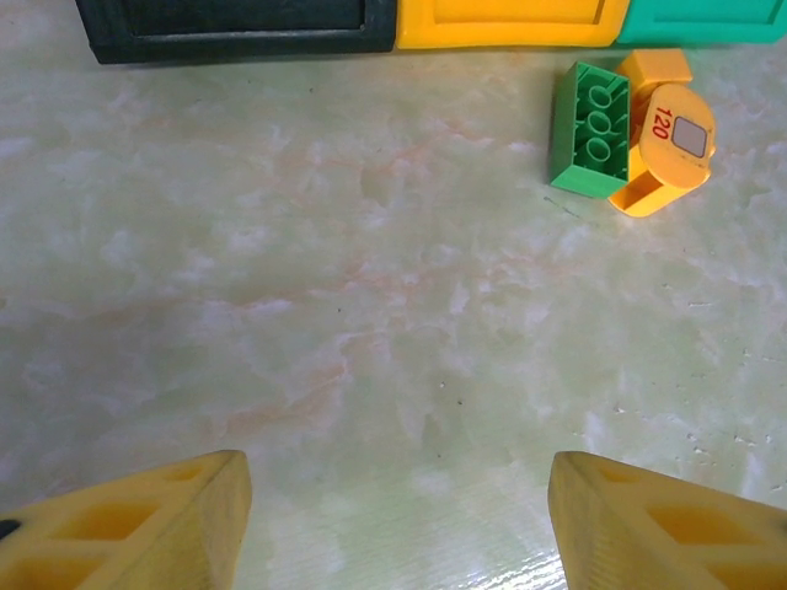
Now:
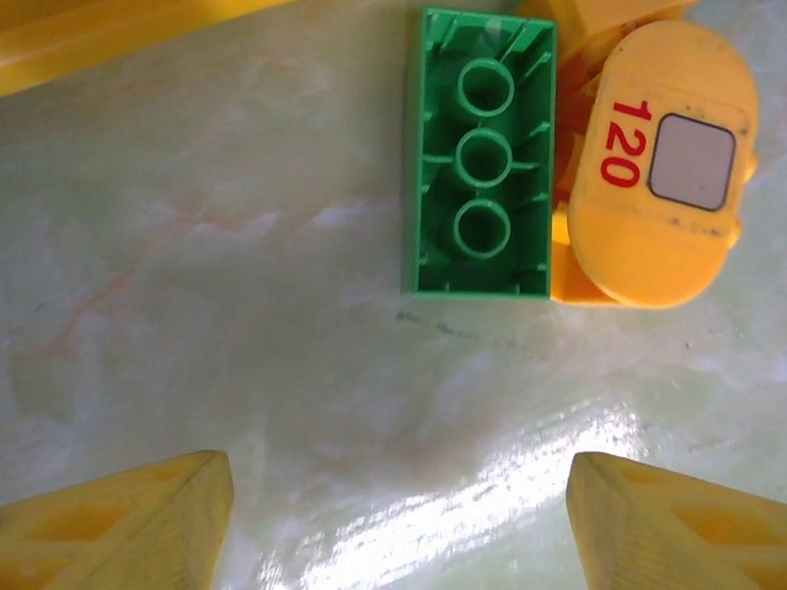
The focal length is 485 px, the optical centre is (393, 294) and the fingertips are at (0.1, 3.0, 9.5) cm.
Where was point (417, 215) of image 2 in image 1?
[573, 135]
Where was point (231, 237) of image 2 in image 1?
[471, 143]
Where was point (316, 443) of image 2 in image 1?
[502, 248]
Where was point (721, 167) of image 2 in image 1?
[701, 142]
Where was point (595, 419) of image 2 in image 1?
[639, 274]
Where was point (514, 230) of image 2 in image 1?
[611, 154]
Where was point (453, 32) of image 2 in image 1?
[585, 74]
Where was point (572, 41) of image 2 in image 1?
[637, 85]
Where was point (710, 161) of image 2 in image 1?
[696, 138]
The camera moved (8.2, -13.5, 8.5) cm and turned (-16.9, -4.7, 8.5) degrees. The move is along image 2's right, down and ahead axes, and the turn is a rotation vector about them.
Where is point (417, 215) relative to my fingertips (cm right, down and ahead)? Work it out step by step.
In image 1: (573, 135)
Lens distortion: small
Corrected for the turn = (573, 135) rotated by (16.9, 4.7, -8.5) degrees = (613, -92)
Disparity in y = -92 - 215 = -307 px
Pixels from centre = -92 - 294 = -386 px
Depth = (focal length * move down - pixels from centre * move ahead) / disparity = (485 * (-13.5) - (-386) * 8.5) / (-307) = (-6547.5 - (-3281)) / (-307) = -3266.5 / (-307) = 10.6 cm
Right of the camera = (x - centre x) * depth / focal length = (417 - 393) * 10.6 / 485 = 0.5 cm
Down from the camera = (y - centre y) * depth / focal length = (215 - 294) * 10.6 / 485 = -1.7 cm
Offset = (right, down, depth) - fingertips = (0.5, -1.7, 10.6) - (0.1, 3.0, 9.5) = (0.4, -4.7, 1.1) cm
Between the fingers? no
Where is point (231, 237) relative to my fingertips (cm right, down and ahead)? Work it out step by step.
In image 1: (471, 143)
Lens distortion: small
Corrected for the turn = (471, 143) rotated by (16.9, 4.7, -8.5) degrees = (489, -55)
Disparity in y = -55 - 237 = -292 px
Pixels from centre = -55 - 294 = -349 px
Depth = (focal length * move down - pixels from centre * move ahead) / disparity = (485 * (-13.5) - (-349) * 8.5) / (-292) = (-6547.5 - (-2966.5)) / (-292) = -3581 / (-292) = 12.3 cm
Right of the camera = (x - centre x) * depth / focal length = (231 - 393) * 12.3 / 485 = -4.1 cm
Down from the camera = (y - centre y) * depth / focal length = (237 - 294) * 12.3 / 485 = -1.4 cm
Offset = (right, down, depth) - fingertips = (-4.1, -1.4, 12.3) - (0.1, 3.0, 9.5) = (-4.2, -4.4, 2.8) cm
Between the fingers? no
